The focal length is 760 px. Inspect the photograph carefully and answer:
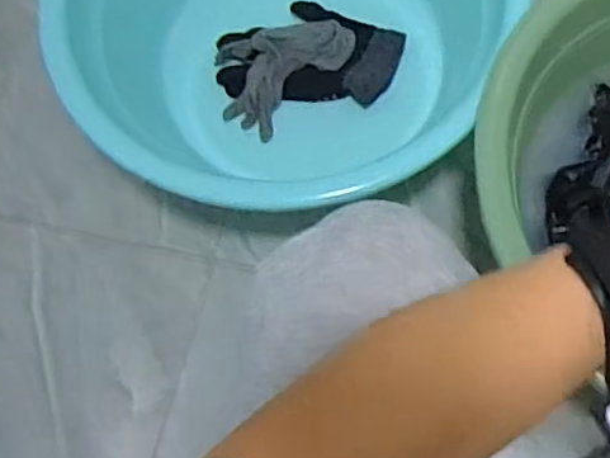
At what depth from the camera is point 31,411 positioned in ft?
2.714

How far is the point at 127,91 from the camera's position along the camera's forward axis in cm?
80.8

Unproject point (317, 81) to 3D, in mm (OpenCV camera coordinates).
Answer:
(15, -173, 893)

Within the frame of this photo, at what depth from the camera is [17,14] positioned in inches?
38.72

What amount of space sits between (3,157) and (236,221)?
27.9cm

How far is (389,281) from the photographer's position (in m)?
0.342

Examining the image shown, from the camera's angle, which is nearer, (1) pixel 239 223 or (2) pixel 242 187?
(2) pixel 242 187

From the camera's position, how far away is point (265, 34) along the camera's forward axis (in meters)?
0.907

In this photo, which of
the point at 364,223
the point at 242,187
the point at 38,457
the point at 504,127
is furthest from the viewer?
the point at 38,457

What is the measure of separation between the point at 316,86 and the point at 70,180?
29.7cm

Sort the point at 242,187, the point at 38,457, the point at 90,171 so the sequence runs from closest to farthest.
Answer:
the point at 242,187
the point at 38,457
the point at 90,171

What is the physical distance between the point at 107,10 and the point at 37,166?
0.695 feet

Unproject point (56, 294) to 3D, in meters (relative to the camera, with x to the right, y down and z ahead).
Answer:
(-0.261, 0.068, 0.859)

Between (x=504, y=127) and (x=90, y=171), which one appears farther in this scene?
(x=90, y=171)

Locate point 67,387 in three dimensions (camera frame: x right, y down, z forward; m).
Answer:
(-0.238, 0.159, 0.829)

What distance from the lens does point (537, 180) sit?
2.547ft

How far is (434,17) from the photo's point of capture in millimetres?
903

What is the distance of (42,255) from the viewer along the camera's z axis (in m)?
0.873

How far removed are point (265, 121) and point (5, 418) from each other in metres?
0.408

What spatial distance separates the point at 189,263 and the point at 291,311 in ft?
1.671

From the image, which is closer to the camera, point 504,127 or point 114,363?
point 504,127

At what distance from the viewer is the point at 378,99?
907 mm

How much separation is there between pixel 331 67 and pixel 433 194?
0.640 feet
